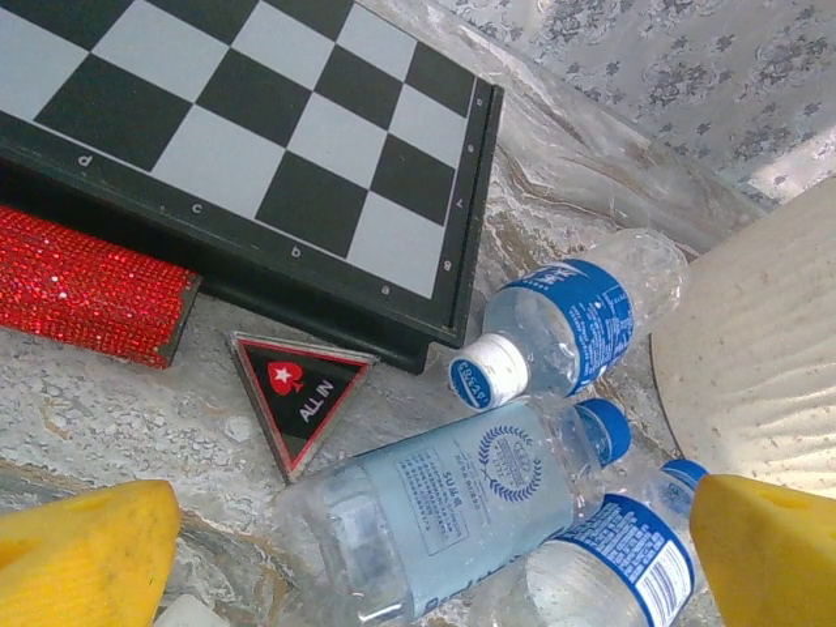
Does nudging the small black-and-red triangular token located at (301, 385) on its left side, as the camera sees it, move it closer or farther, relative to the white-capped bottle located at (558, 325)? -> closer
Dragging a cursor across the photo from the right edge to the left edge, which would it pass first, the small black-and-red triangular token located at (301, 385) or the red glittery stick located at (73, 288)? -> the small black-and-red triangular token
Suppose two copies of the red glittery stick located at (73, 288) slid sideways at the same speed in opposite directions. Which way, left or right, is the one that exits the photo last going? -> right
